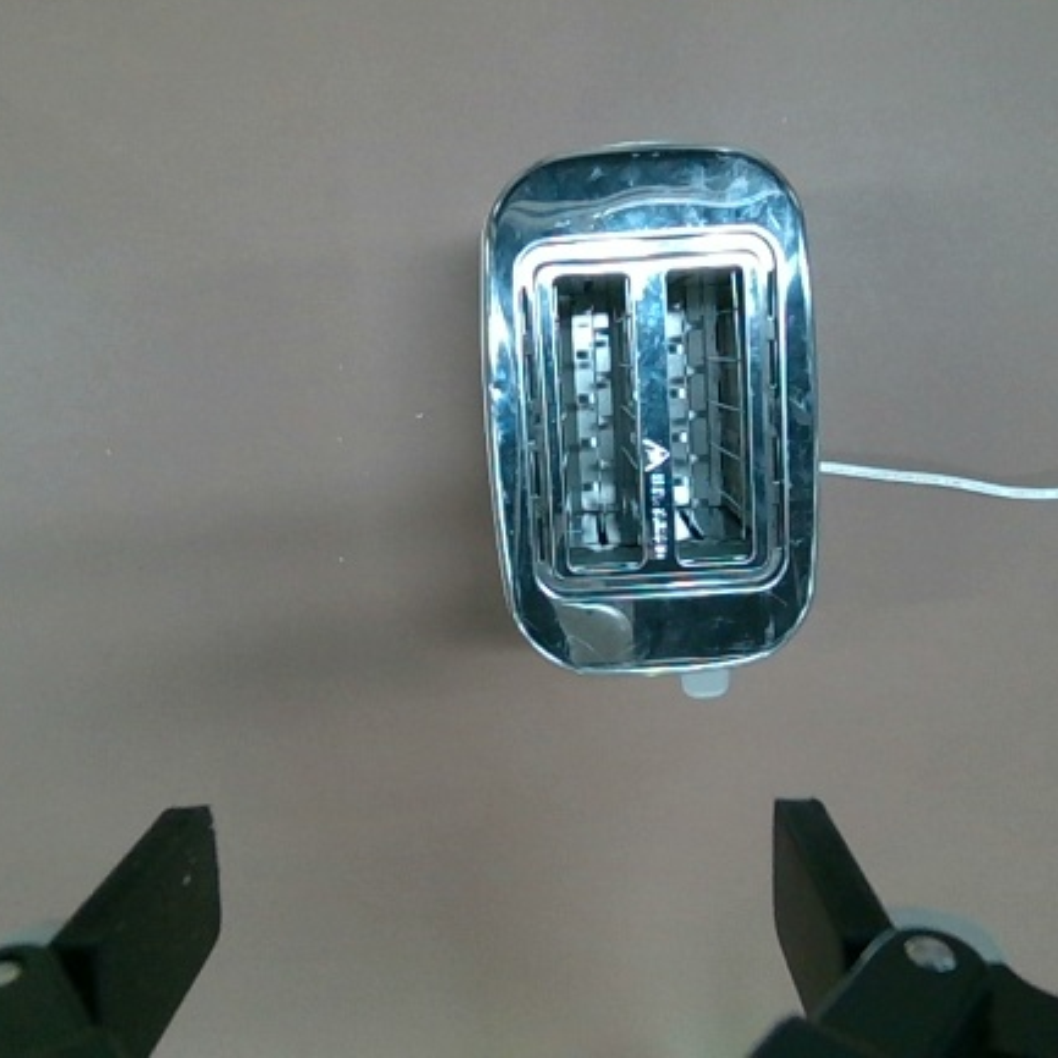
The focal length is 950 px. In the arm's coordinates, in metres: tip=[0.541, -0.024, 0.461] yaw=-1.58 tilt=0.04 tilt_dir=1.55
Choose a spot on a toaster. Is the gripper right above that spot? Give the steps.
Toaster: at (653, 441)
Going straight down, the gripper lands at: (554, 532)
Error right in the image ≈ 0.048 m
Error up in the image ≈ 0.043 m
Image right, in the arm's axes = (cos(yaw), sin(yaw)) = (cos(-1.58), sin(-1.58)) = (-0.009, -1.000)
Image up, in the arm's axes = (-sin(yaw), cos(yaw)) = (1.000, -0.009)
Move = error right × image right + error up × image up = 0.048 × (-0.009, -1.000) + 0.043 × (1.000, -0.009) = (0.043, -0.048) m
Target = tip + move = (0.541, -0.024) + (0.043, -0.048) = (0.584, -0.072) m
Distance to move = √(0.043² + (-0.048)²) = 0.064 m
Lined up (within 0.02 m)? 0.064 ≥ 0.02, so no
